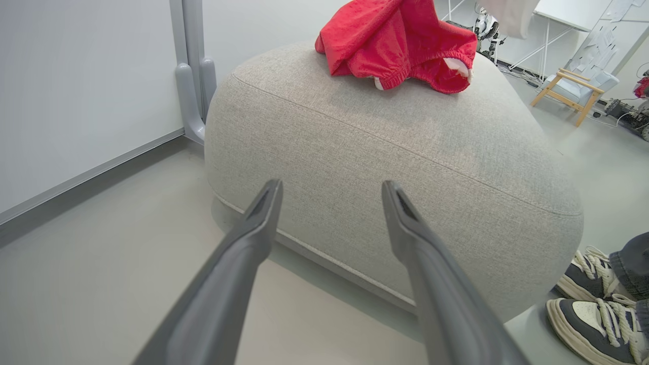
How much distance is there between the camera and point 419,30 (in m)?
0.312

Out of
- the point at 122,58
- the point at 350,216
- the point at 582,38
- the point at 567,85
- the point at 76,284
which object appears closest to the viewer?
the point at 350,216

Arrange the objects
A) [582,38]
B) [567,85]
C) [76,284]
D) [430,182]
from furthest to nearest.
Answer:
[582,38] → [567,85] → [76,284] → [430,182]

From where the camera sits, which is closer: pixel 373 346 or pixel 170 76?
pixel 373 346

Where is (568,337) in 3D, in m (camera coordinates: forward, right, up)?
(0.488, 0.511, -0.347)

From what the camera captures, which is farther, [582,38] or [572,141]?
[582,38]

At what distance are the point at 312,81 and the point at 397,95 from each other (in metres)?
0.119

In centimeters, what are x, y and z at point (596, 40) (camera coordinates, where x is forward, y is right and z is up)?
(249.0, 291.3, 143.6)

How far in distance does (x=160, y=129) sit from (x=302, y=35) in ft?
2.072

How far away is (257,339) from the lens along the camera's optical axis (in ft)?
1.279

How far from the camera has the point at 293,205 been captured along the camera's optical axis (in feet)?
1.195

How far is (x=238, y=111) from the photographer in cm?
34.3

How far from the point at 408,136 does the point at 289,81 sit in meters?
0.174

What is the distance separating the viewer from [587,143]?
170.5cm

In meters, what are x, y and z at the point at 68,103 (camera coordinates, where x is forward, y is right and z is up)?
(0.387, -0.425, 0.117)

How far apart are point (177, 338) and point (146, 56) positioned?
1.946 feet

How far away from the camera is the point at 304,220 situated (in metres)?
0.371

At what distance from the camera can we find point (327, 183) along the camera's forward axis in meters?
0.321

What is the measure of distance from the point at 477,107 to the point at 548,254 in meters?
0.218

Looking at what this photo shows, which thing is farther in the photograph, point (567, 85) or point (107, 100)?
point (567, 85)

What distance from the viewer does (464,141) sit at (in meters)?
0.303

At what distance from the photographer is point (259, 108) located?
33.2cm

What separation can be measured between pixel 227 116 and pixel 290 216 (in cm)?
17.3
